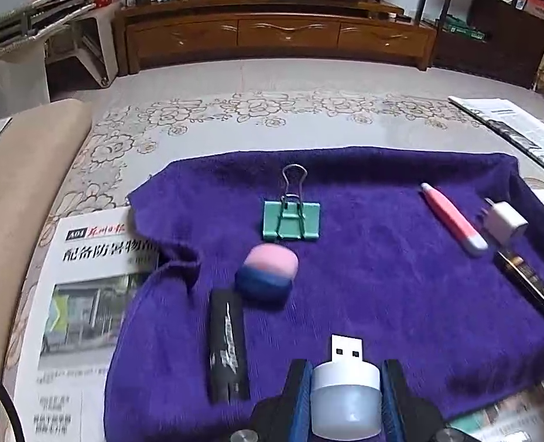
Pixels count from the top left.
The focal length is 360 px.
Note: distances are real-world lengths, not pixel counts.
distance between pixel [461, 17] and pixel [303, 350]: 2.834 m
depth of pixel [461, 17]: 2.112 m
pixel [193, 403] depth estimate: 0.148 m
